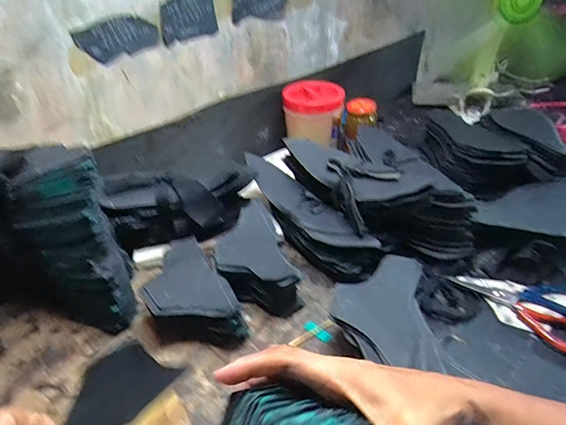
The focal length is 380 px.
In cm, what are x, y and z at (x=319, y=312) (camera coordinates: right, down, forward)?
(4.6, 12.7, 48.0)

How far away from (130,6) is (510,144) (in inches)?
25.64

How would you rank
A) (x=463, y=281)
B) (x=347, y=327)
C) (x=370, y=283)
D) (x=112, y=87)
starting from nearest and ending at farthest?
(x=347, y=327) → (x=370, y=283) → (x=463, y=281) → (x=112, y=87)

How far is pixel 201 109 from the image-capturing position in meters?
0.680

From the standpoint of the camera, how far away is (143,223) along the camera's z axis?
538mm

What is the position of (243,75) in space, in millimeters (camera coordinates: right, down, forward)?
(-76, -262, 723)

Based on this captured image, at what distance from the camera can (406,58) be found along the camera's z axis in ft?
3.522

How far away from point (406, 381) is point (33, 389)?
0.393 meters

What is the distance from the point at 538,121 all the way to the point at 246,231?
1.854 ft

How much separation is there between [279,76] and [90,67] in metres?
0.371

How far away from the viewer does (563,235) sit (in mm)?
524

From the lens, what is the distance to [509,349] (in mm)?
424

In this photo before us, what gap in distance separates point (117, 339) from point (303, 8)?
26.88 inches

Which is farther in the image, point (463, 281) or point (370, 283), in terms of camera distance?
point (463, 281)

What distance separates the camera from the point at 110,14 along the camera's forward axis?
0.529 meters

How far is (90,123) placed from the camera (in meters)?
0.568

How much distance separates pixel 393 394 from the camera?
0.228 m

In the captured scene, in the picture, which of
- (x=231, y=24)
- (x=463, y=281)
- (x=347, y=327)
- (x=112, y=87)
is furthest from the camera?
(x=231, y=24)

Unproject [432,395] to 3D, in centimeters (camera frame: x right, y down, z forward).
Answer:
(9.5, 11.6, 24.0)

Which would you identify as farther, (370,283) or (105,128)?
(105,128)

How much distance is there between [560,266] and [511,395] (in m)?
0.326

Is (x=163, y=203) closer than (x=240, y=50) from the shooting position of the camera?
Yes

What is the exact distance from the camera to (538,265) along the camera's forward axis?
50.1 centimetres
